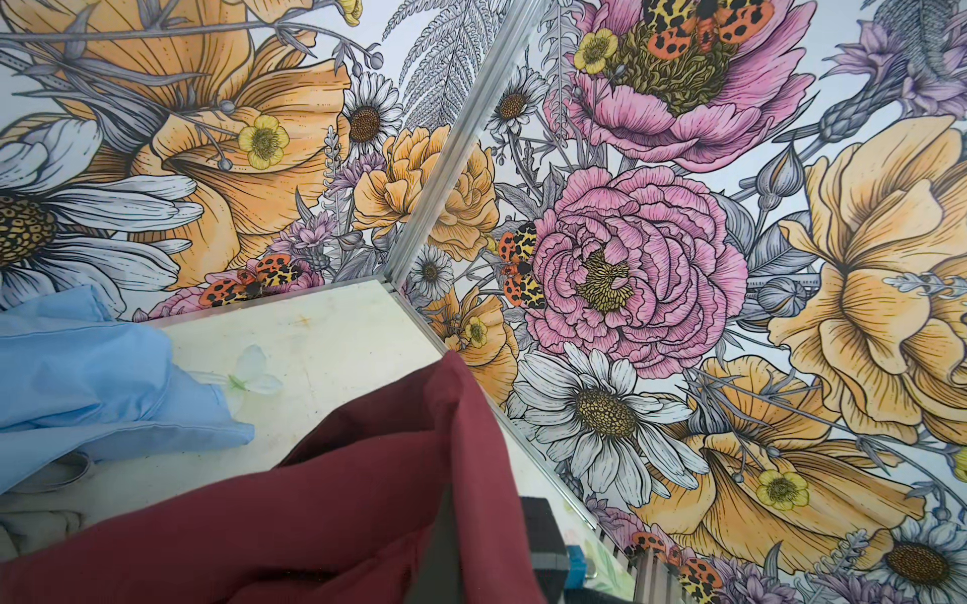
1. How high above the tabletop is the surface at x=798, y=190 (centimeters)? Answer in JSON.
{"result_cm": 53.9}
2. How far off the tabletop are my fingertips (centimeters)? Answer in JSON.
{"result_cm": 37.0}
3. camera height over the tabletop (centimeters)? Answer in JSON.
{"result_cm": 45.2}
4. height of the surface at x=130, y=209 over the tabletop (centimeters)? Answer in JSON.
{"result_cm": 15.2}
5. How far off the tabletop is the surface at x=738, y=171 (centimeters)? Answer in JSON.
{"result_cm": 52.1}
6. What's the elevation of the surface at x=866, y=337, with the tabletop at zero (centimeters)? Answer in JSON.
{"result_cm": 45.4}
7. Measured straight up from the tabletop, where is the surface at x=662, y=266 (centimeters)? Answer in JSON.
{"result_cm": 37.3}
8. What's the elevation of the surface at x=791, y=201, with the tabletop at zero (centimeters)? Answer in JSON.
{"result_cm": 52.5}
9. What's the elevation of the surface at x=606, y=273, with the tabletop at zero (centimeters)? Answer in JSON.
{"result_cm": 30.8}
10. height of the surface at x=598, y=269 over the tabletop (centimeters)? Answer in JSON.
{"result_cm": 30.5}
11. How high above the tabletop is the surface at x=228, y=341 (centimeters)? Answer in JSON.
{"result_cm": 0.0}
